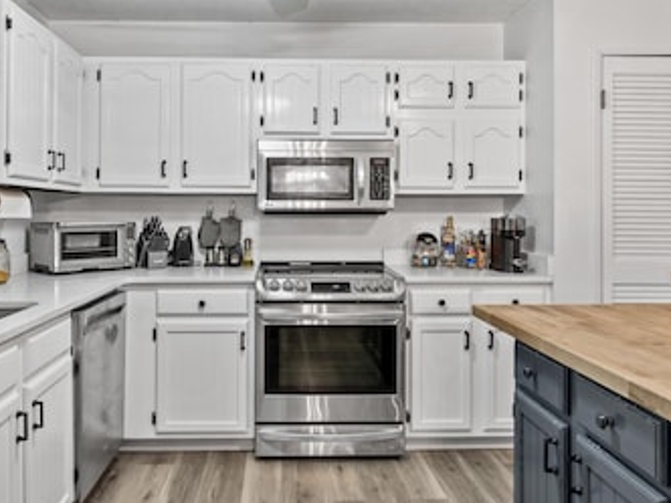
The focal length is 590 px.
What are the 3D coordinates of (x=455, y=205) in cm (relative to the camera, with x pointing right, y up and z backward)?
(77, 31, -386)

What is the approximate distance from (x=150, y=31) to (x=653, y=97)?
9.94 feet

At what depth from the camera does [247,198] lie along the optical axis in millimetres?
3746

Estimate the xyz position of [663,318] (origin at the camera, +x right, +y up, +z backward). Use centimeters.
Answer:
(98, -19, -186)

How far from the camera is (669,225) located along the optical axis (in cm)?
335

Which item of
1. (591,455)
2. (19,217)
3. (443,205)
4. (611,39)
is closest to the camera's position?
(591,455)

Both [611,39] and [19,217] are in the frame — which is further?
[611,39]

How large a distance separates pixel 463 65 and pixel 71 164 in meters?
2.35

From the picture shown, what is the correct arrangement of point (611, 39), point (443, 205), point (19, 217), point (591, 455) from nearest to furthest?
point (591, 455) → point (19, 217) → point (611, 39) → point (443, 205)

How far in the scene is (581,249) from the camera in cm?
333

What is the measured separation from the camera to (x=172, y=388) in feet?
10.3

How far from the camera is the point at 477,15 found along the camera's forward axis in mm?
3705

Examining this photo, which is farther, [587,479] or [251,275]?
[251,275]

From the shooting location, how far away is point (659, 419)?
123 centimetres

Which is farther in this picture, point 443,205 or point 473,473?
point 443,205

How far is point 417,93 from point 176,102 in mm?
1433

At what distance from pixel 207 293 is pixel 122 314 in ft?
1.46

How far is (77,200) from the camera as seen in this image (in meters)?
3.66

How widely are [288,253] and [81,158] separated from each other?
138 centimetres

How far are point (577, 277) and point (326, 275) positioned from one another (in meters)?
1.38

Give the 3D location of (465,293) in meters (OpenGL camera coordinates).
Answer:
(0.70, -0.22, -3.26)

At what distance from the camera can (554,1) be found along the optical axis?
10.5 feet

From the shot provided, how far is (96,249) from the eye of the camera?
329 cm
